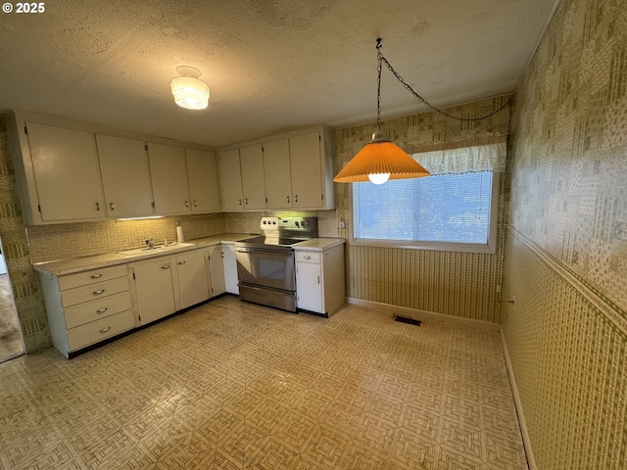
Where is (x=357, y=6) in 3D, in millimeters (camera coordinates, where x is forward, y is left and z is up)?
(1211, -213, 1116)

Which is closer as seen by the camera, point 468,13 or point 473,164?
point 468,13

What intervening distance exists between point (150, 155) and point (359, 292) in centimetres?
328

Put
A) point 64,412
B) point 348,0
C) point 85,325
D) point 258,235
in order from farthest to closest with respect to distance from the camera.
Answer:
point 258,235 > point 85,325 > point 64,412 > point 348,0

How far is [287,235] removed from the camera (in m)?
3.80

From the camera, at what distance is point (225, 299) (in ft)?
12.6

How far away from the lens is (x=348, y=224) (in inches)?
132

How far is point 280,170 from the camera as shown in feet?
11.2

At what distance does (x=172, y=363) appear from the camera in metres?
2.30

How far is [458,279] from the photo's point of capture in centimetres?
276

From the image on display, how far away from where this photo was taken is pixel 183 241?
379 cm

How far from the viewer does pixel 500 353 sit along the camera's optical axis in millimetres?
2244

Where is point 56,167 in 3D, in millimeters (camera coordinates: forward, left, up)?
(2457, 2545, 664)

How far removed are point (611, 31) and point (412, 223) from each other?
2.28 meters

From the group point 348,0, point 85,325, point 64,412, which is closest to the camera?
point 348,0

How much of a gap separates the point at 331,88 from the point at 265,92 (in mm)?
561

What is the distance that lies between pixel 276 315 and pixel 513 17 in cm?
329

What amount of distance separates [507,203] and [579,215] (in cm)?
182

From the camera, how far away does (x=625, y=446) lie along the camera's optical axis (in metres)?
0.63

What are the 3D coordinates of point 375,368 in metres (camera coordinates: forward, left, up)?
(2.13, -0.53, -1.15)

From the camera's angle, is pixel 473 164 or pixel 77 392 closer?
pixel 77 392

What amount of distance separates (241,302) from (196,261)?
87 cm
